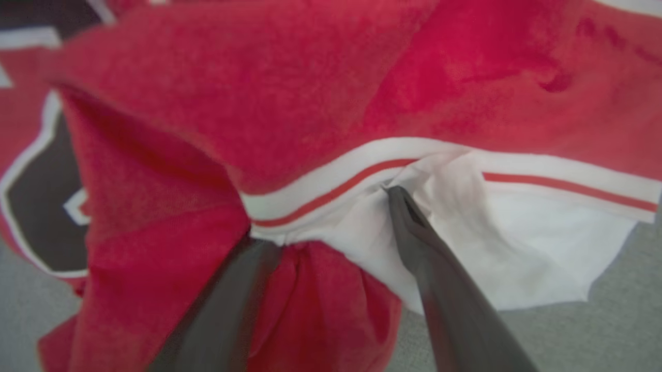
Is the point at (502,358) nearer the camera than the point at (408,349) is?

Yes.

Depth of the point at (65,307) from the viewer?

About 3.7 inches.

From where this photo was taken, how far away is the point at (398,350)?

About 3.5 inches.

